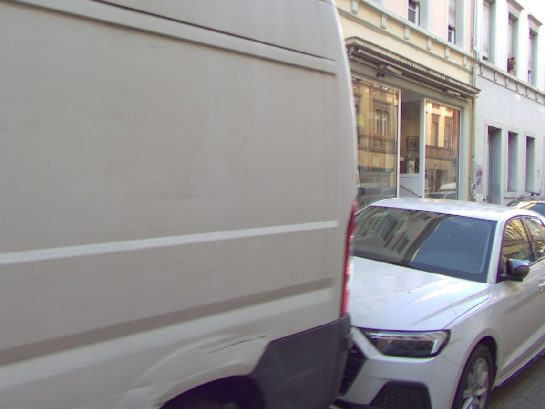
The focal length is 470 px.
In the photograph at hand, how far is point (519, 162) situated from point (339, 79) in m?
16.6

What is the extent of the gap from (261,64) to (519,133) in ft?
56.0

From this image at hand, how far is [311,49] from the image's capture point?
183cm

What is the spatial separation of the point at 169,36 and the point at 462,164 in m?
13.3

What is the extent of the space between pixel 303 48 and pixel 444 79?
36.0 feet

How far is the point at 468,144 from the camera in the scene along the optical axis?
13702 mm

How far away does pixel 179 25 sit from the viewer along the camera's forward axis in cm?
137

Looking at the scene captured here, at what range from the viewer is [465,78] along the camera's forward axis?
526 inches

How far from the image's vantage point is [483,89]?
1435 centimetres

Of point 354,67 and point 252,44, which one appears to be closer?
point 252,44

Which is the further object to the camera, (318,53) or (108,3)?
(318,53)

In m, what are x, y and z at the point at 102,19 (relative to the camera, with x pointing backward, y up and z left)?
(-1.19, 0.47, 0.45)

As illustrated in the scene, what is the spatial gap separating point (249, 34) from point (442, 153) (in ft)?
45.3

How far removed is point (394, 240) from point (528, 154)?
1536 cm

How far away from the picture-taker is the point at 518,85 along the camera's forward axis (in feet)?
54.7

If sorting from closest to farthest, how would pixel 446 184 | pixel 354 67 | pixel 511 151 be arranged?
pixel 354 67, pixel 446 184, pixel 511 151

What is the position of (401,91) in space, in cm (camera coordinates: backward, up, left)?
(-1102, 243, -283)

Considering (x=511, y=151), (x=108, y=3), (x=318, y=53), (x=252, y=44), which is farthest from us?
(x=511, y=151)

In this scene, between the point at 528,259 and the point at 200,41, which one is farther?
the point at 528,259

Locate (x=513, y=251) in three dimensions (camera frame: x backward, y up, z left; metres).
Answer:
(-3.94, -0.34, -1.83)

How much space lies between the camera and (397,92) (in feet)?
36.1

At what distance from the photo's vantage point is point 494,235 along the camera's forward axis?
13.0 ft

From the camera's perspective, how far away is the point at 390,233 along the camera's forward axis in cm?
423
